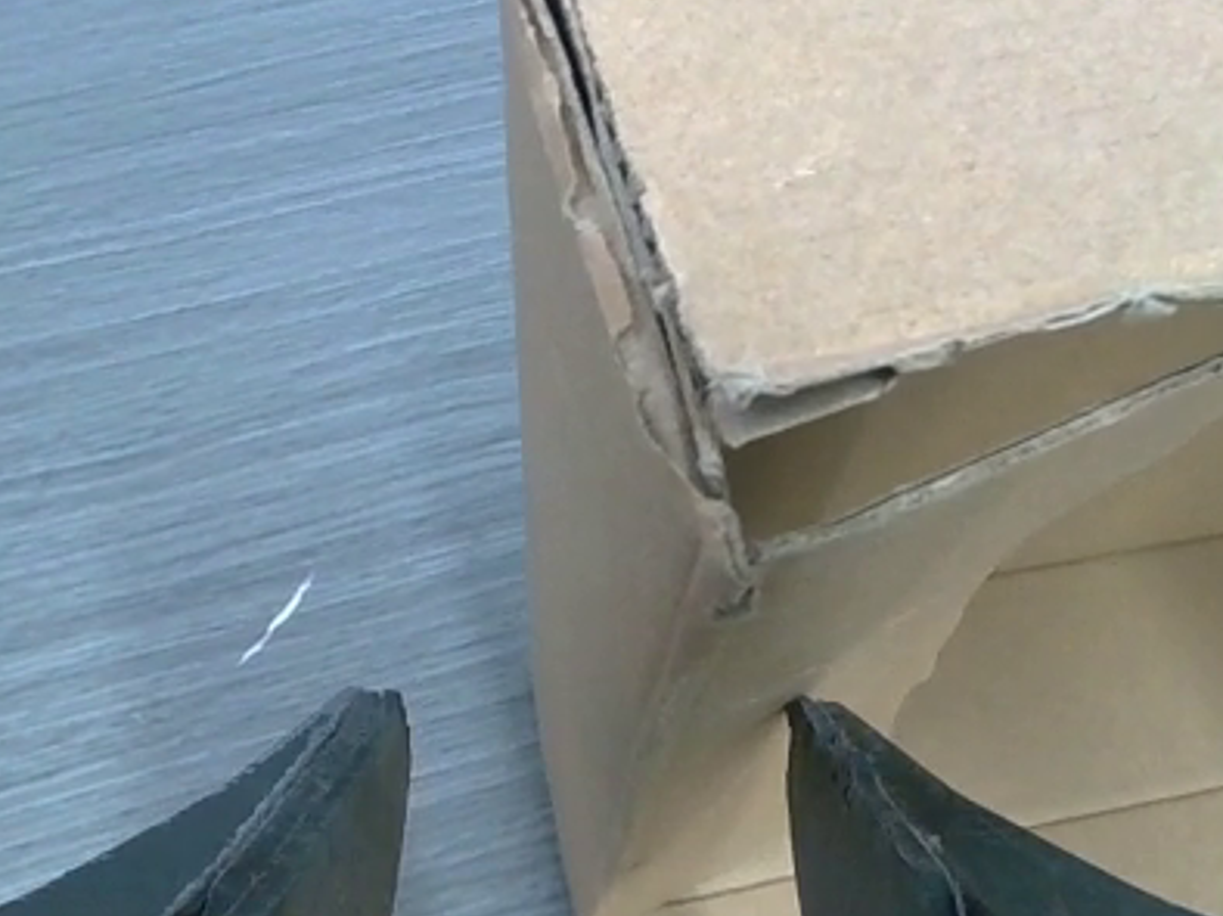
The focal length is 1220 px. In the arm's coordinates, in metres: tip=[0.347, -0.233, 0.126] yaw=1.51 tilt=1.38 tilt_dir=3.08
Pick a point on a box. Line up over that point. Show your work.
Box: pixel (1066, 265)
Going straight down, the gripper lands at: (596, 733)
Error right in the image ~ 0.029 m
Error up in the image ~ 0.003 m
Image right, in the arm's axes = (cos(yaw), sin(yaw)) = (cos(1.51), sin(1.51)) = (0.061, 0.998)
Image up, in the arm's axes = (-sin(yaw), cos(yaw)) = (-0.998, 0.061)
Move = error right * image right + error up * image up = 0.029 * (0.061, 0.998) + 0.003 * (-0.998, 0.061) = (-0.001, 0.029) m
Goal = tip + move = (0.347, -0.233) + (-0.001, 0.029) = (0.346, -0.204) m
Length of the move = sqrt((-0.001)**2 + 0.029**2) = 0.029 m
Already lined up (within 0.02 m)? 0.029 >= 0.02, so no
